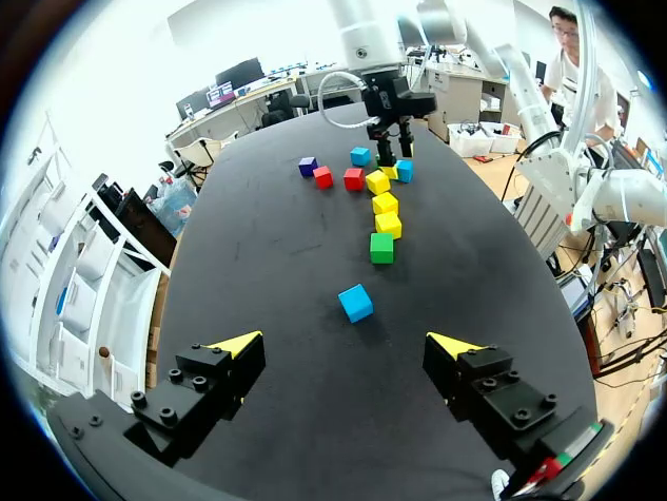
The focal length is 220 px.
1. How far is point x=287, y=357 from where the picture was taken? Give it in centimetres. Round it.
about 25 centimetres
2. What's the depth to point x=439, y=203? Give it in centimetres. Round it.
about 35 centimetres
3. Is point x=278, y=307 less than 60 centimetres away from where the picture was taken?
yes
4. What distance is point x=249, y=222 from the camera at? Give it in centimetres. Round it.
about 42 centimetres
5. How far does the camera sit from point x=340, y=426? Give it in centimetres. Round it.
about 19 centimetres
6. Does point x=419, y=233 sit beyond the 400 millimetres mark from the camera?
no
